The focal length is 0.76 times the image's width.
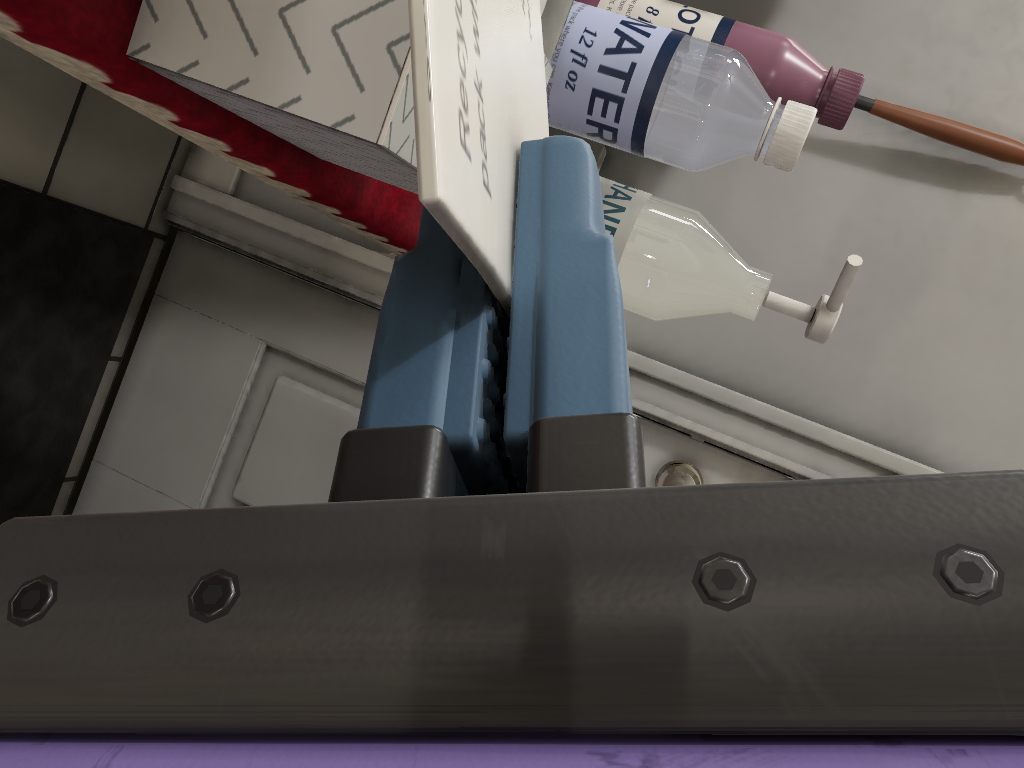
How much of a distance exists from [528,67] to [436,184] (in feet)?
0.276

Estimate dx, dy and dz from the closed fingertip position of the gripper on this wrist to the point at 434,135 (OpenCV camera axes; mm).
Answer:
(-9, 4, -67)

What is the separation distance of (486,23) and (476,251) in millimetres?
34

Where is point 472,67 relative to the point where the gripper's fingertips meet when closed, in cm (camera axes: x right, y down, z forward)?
(-0.7, -0.8, -4.9)

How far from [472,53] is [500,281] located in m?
0.024

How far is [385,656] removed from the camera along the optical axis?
6.3 centimetres

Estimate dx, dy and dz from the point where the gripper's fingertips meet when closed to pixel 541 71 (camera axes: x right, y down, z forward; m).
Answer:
(0.003, -0.039, 0.029)

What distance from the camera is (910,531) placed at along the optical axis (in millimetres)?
62

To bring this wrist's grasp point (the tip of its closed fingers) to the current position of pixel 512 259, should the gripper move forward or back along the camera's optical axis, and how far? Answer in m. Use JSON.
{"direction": "back", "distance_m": 0.028}

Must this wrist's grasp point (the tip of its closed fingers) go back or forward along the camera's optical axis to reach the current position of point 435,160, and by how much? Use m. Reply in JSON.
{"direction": "back", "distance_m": 0.067}

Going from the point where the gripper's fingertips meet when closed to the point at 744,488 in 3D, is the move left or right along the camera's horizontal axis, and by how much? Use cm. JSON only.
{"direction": "right", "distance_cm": 1.7}

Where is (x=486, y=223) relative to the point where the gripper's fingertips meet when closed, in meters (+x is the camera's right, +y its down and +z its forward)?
(-0.005, 0.008, -0.049)

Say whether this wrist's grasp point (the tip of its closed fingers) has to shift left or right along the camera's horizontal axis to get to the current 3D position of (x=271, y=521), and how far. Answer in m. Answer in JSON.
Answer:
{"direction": "left", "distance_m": 0.025}

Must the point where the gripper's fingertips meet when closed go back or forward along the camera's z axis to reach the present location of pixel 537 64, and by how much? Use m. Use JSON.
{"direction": "forward", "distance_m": 0.022}

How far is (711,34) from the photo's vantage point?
1.593 feet

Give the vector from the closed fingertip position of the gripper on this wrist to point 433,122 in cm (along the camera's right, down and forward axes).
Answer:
(-0.9, 0.3, -6.7)

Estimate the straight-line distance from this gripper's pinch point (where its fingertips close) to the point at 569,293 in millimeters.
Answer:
39

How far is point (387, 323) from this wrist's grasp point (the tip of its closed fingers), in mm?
42

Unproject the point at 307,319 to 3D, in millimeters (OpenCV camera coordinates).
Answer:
(-316, -100, 1221)

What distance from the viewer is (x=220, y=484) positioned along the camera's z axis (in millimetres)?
1257
